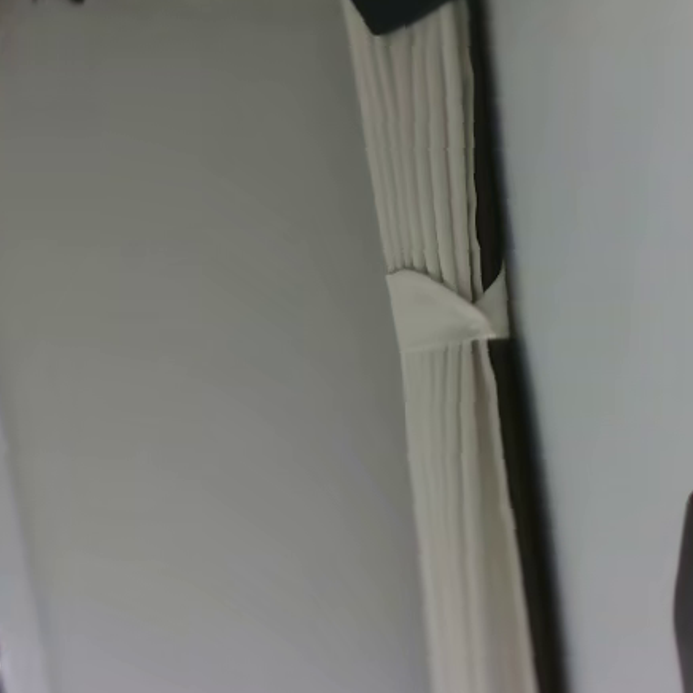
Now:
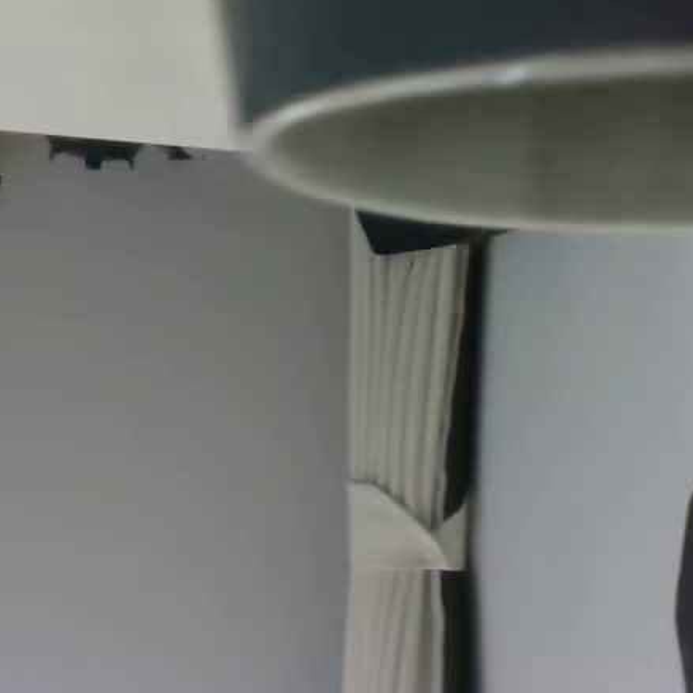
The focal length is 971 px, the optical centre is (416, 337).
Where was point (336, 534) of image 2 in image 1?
[383, 334]
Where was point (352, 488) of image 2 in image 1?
[390, 279]
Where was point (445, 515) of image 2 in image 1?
[485, 286]
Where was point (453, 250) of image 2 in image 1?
[450, 9]
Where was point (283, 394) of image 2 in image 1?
[308, 206]
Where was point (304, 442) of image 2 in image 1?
[337, 250]
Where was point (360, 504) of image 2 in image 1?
[400, 291]
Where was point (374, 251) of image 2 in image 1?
[372, 33]
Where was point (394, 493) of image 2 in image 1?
[432, 273]
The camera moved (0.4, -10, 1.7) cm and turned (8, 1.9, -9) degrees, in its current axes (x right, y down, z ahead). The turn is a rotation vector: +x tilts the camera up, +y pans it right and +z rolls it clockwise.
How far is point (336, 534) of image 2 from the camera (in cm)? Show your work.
Same point in image 1: (383, 334)
Lens distortion: small
Without the rotation = (383, 334) rotated by (-8, -1.9, 9) degrees = (341, 462)
Shift in y = 462 - 534 = -72 px
Pixels from centre = 462 - 337 = 125 px
Depth = (focal length * move down - pixels from centre * move ahead) / shift = (971 * (-10) - 125 * 1.7) / (-72) = (-9710 - 212.5) / (-72) = -9922.5 / (-72) = 137.8 cm
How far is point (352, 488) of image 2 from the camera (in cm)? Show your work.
Same point in image 1: (390, 279)
Lens distortion: small
Without the rotation = (390, 279) rotated by (-8, -1.9, 9) degrees = (357, 408)
Shift in y = 408 - 488 = -80 px
Pixels from centre = 408 - 337 = 71 px
Depth = (focal length * move down - pixels from centre * move ahead) / shift = (971 * (-10) - 71 * 1.7) / (-80) = (-9710 - 120.7) / (-80) = -9830.7 / (-80) = 122.9 cm
